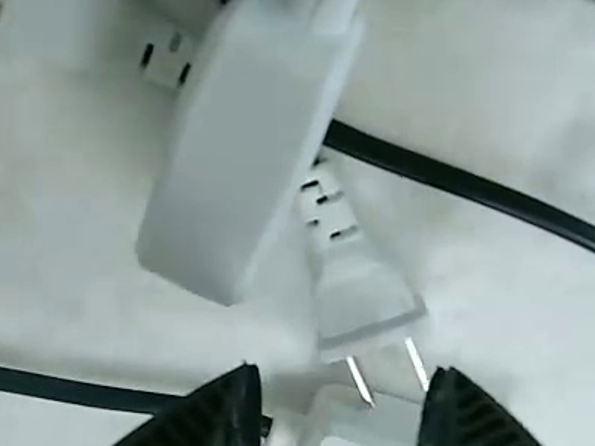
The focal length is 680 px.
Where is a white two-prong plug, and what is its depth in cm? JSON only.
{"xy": [367, 307], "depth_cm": 15.0}
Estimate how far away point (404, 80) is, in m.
0.133
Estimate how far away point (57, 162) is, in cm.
13.9
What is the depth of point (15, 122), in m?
0.136
